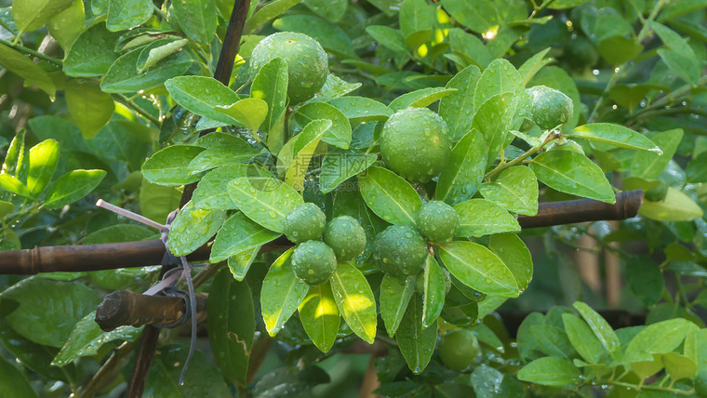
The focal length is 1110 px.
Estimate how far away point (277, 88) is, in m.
0.554
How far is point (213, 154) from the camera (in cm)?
56.7
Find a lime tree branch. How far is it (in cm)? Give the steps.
Position in the image: (521, 157)
Edges: (484, 179), (559, 134)
Apparent size = √((559 − 484)² + (179 − 134)²) = 87 px
Real size ≈ 4.6 cm
Distance from the camera = focal length × real size ÷ apparent size = 1110 × 4.6 ÷ 87 = 58.7 cm
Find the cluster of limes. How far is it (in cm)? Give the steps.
Position in the image: (318, 249)
Edges: (287, 238), (365, 245)
Apparent size = √((365 − 287)² + (245 − 238)²) = 78 px
Real size ≈ 3.6 cm
Distance from the camera = focal length × real size ÷ apparent size = 1110 × 3.6 ÷ 78 = 51.2 cm
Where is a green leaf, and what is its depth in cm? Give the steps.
Position in the image: (231, 325)
Edges: (227, 269), (234, 380)
Apparent size = √((234 − 227)² + (380 − 269)²) = 111 px
Real size ≈ 7.1 cm
Distance from the camera = focal length × real size ÷ apparent size = 1110 × 7.1 ÷ 111 = 71.0 cm
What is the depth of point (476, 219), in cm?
53.8
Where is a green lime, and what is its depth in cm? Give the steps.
Position in the image: (297, 60)
Edges: (260, 41), (326, 81)
Apparent size = √((326 − 260)² + (81 − 41)²) = 77 px
Real size ≈ 4.0 cm
Distance from the camera = focal length × real size ÷ apparent size = 1110 × 4.0 ÷ 77 = 57.7 cm
